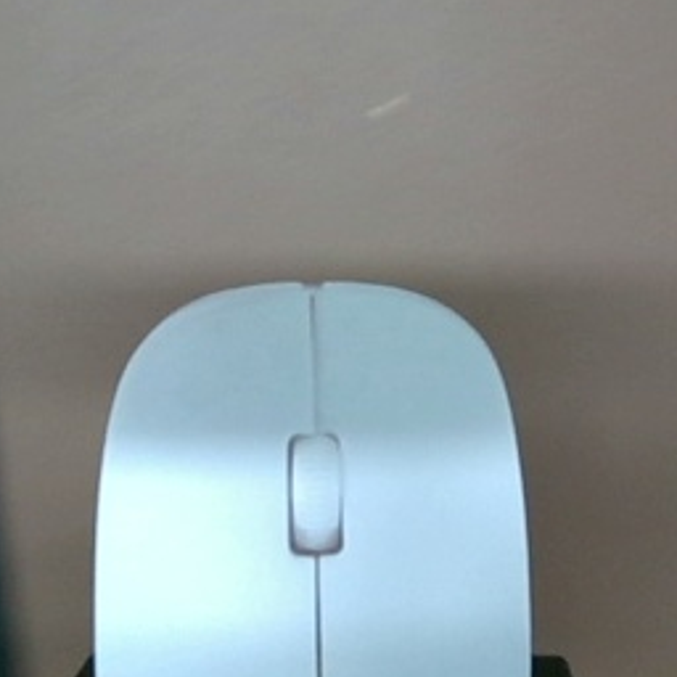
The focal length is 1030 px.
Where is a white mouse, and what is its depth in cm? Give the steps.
Position in the image: (313, 643)
Edges: (96, 612), (527, 612)
Span in pixels = 527 - 96 = 431 px
True span: about 5.6 cm
Distance = focal length * true span / span in pixels = 1030 * 5.6 / 431 = 13.4 cm
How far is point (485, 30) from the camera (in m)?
0.270
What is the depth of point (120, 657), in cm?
13.1
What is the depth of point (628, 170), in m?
0.278
